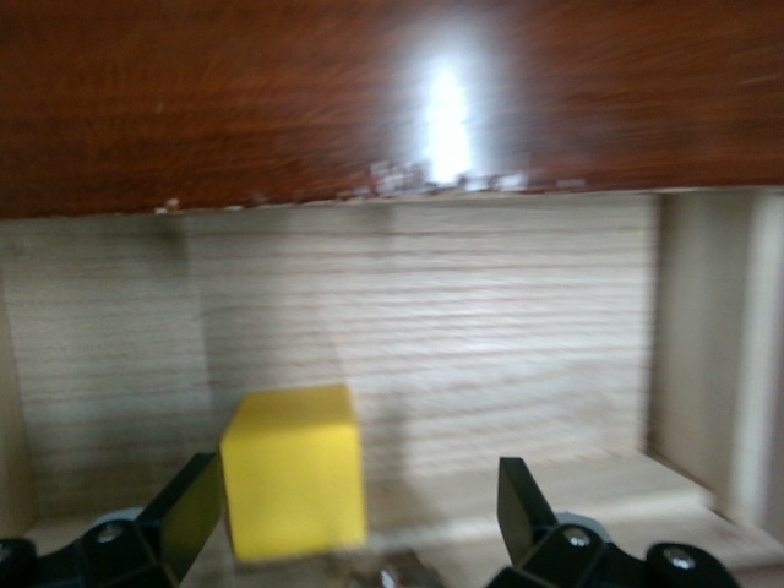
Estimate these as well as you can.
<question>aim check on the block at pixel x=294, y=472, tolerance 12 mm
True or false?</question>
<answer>False.</answer>
